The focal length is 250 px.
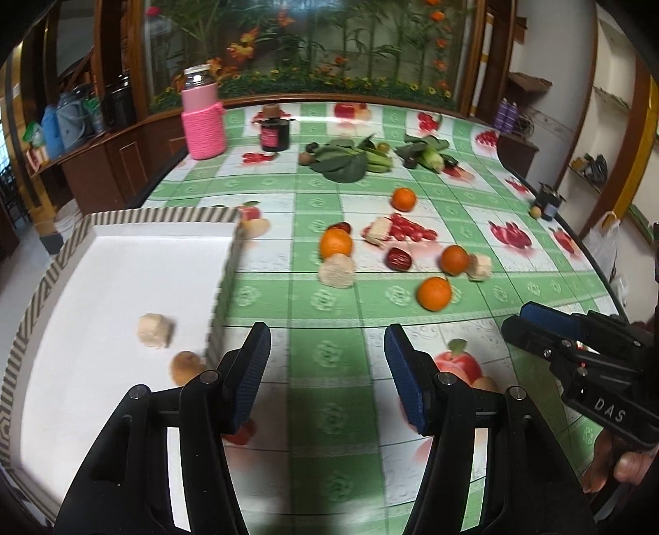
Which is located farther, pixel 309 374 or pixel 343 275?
pixel 343 275

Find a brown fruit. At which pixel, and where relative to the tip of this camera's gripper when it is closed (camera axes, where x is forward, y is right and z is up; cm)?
(185,365), offset (1.1, -9.3, -2.9)

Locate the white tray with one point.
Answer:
(103, 263)

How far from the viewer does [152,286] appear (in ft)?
0.66

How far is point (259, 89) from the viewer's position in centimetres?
99.9

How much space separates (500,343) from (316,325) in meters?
0.17

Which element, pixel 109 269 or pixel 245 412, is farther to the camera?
pixel 109 269

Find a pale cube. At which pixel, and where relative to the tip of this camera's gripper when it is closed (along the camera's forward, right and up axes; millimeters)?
(154,331), offset (23, -128, -11)

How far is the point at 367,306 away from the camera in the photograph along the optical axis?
0.704 feet

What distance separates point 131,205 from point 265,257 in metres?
0.26

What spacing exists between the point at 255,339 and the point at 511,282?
11.41 inches

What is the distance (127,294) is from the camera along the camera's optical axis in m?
0.19

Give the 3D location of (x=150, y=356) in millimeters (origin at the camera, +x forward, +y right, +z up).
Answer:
(157, -140, -69)

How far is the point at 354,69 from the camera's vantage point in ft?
3.30

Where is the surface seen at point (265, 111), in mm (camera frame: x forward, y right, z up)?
(382, -109, 282)

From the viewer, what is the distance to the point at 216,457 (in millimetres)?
45

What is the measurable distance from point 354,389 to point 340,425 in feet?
0.09

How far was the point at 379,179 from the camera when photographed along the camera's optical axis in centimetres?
37.8

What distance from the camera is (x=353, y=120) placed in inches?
20.68

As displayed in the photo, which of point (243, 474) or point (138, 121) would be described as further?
point (138, 121)

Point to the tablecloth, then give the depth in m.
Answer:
(351, 411), 0.152 m
